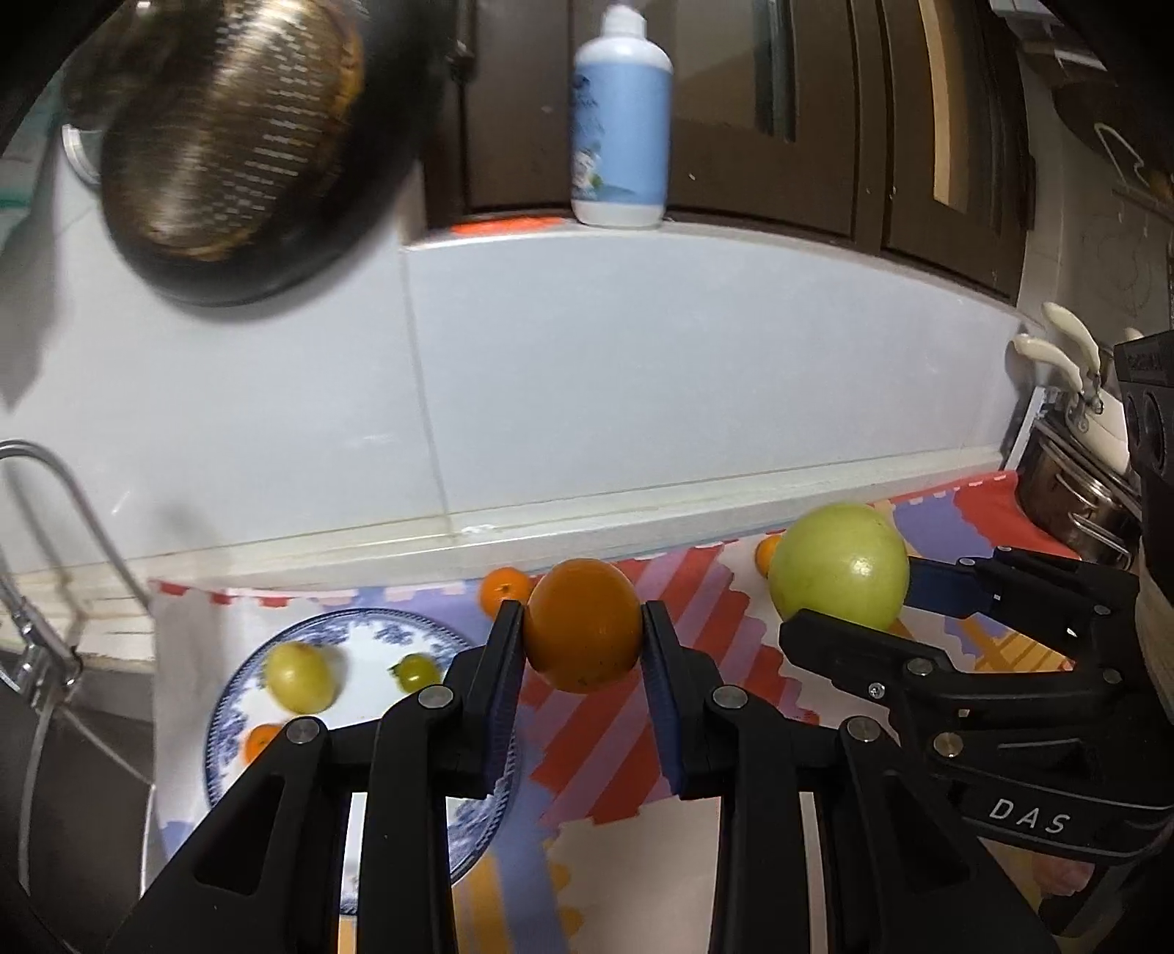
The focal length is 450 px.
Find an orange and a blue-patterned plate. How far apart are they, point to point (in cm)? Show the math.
Orange: at (582, 622), depth ~ 11.0 cm
Blue-patterned plate: at (235, 704), depth ~ 22.3 cm
Difference across the image ~ 27.0 cm
Depth difference = 22.3 - 11.0 = 11.3 cm
Straight-line distance = sqrt(difference across the image**2 + depth difference**2) = sqrt(27.0**2 + 11.3**2) = 29.3 cm
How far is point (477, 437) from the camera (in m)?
0.289
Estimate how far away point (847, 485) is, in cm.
37.8
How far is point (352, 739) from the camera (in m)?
0.071
